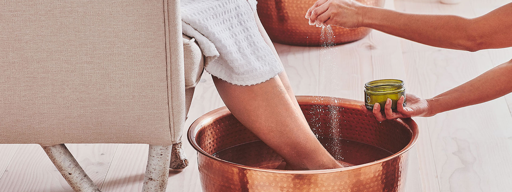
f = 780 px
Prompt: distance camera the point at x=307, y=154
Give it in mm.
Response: The point at x=307, y=154 sits about 1563 mm away.

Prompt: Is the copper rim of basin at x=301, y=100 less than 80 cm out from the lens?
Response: no

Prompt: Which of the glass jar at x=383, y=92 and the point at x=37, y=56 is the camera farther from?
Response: The glass jar at x=383, y=92 is farther.

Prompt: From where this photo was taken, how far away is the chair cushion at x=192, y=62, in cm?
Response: Looks like 147.4 cm.

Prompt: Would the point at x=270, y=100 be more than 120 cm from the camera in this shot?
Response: yes

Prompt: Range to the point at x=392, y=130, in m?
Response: Close to 1.679 m.

